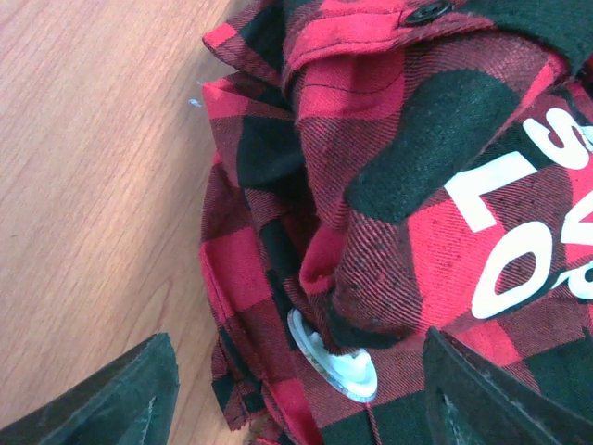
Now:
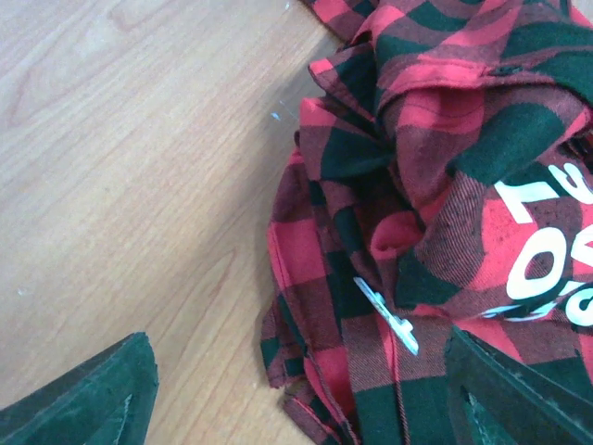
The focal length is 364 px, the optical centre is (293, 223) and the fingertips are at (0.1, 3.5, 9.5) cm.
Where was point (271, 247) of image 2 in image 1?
[204, 274]
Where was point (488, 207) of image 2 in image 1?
[430, 218]
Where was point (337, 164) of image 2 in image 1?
[253, 166]
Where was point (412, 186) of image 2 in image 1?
[320, 210]
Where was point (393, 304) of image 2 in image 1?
[333, 345]
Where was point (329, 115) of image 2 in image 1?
[239, 99]
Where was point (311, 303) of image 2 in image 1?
[260, 330]
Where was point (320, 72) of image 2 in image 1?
[220, 44]
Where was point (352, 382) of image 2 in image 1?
[316, 418]
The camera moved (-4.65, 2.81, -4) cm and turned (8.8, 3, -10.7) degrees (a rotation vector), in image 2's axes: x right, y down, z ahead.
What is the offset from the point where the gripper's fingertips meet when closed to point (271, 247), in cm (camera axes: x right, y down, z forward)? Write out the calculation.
In image 1: (204, 274)
Lens distortion: small
With the camera's turn undone = (204, 274) rotated by (-8.8, -3, 10.7) degrees = (167, 313)
Disparity in x = 167 - 271 = -104 px
Pixels from centre = 167 - 293 = -126 px
Depth = (focal length * move right - pixels from centre * move ahead) / disparity = (364 * (-4.65) - (-126) * (-4)) / (-104) = (-1692.6 - 504) / (-104) = -2196.6 / (-104) = 21.1 cm
Right of the camera = (x - centre x) * depth / focal length = (271 - 293) * 21.1 / 364 = -1.3 cm
Down from the camera = (y - centre y) * depth / focal length = (247 - 223) * 21.1 / 364 = 1.4 cm
Offset = (right, down, depth) - fingertips = (-1.3, 1.4, 21.1) - (0.1, 3.5, 9.5) = (-1.4, -2.1, 11.6) cm
Between the fingers? no
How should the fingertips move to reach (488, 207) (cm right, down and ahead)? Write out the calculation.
In image 1: (430, 218)
Lens distortion: small
With the camera's turn undone = (430, 218) rotated by (-8.8, -3, 10.7) degrees = (404, 297)
Disparity in y = 297 - 207 = 90 px
Pixels from centre = 297 - 223 = 74 px
Depth = (focal length * move down - pixels from centre * move ahead) / disparity = (364 * 2.81 - 74 * (-4)) / 90 = (1022.84 - (-296)) / 90 = 1318.84 / 90 = 14.7 cm
Right of the camera = (x - centre x) * depth / focal length = (488 - 293) * 14.7 / 364 = 7.9 cm
Down from the camera = (y - centre y) * depth / focal length = (207 - 223) * 14.7 / 364 = -0.6 cm
Offset = (right, down, depth) - fingertips = (7.9, -0.6, 14.7) - (0.1, 3.5, 9.5) = (7.8, -4.1, 5.2) cm
Between the fingers? no
